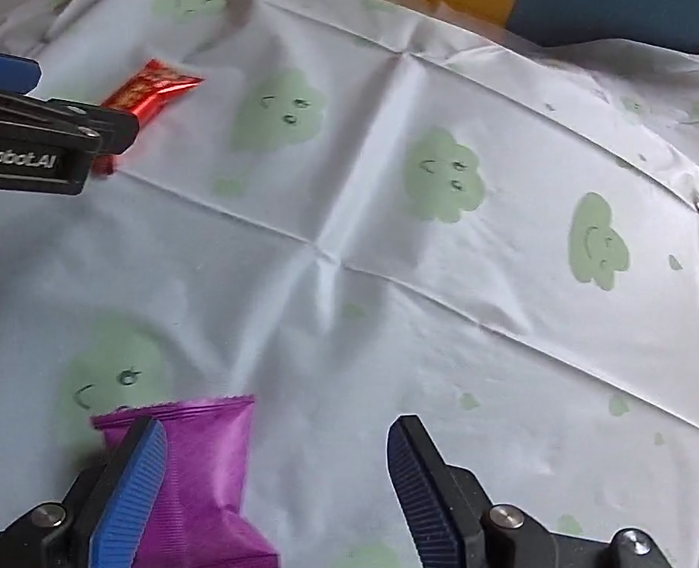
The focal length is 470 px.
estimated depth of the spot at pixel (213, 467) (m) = 0.13
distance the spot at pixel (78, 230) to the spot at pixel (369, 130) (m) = 0.16
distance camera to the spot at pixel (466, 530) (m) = 0.07
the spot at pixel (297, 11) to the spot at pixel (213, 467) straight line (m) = 0.29
